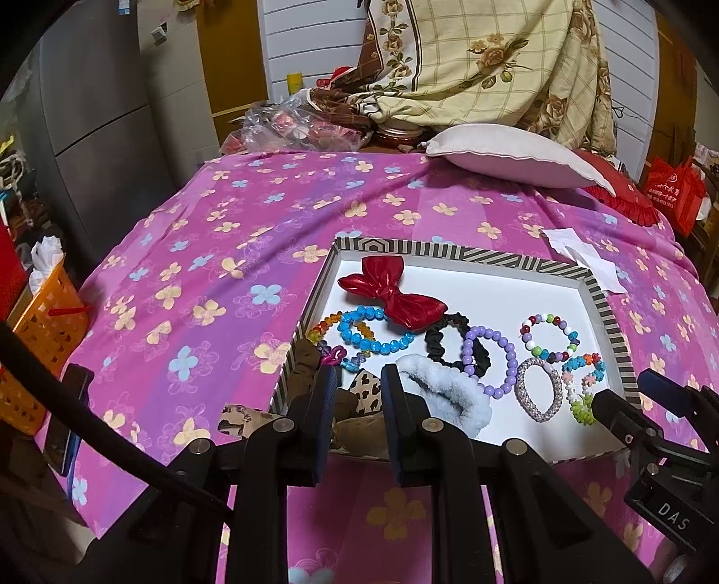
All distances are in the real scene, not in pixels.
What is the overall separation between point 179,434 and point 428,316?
26.2 centimetres

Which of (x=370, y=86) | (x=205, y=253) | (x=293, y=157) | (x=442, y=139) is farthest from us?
(x=370, y=86)

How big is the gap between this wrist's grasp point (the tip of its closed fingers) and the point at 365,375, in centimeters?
10.3

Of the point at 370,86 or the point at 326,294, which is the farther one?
the point at 370,86

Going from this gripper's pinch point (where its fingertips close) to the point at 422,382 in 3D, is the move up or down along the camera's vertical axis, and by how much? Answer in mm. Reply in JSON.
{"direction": "down", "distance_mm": 24}

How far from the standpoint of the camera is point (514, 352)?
0.763ft

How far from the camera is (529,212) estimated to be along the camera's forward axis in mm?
424

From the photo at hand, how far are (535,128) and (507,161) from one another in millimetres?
529

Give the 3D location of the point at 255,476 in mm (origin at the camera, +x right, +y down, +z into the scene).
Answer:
(-26, 44, 55)

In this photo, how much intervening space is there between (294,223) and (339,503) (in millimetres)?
339

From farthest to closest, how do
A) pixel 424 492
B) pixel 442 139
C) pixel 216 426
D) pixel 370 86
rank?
pixel 370 86, pixel 442 139, pixel 216 426, pixel 424 492

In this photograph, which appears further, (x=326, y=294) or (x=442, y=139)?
(x=442, y=139)

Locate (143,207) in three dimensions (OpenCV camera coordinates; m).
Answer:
(-1.019, -0.443, 0.950)

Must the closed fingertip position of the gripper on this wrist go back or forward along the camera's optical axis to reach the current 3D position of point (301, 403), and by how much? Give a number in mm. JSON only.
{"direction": "back", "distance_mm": 39}

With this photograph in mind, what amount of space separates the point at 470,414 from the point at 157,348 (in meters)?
0.326

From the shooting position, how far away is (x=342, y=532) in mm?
148

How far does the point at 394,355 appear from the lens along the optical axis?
0.248 metres

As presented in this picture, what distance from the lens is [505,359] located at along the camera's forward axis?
23.4cm

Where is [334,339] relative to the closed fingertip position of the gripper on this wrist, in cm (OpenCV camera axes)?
(-2.5, 0.1, 13.2)

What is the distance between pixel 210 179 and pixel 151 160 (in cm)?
81.8

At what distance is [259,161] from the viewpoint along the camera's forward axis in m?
0.636

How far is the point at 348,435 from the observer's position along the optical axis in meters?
0.172

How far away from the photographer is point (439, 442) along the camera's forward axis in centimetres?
6.9

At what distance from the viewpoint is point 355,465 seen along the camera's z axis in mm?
185

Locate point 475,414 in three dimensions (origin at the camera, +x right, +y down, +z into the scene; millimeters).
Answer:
(77, 75, 161)

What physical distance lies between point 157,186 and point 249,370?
133.5cm

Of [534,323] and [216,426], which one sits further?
[534,323]
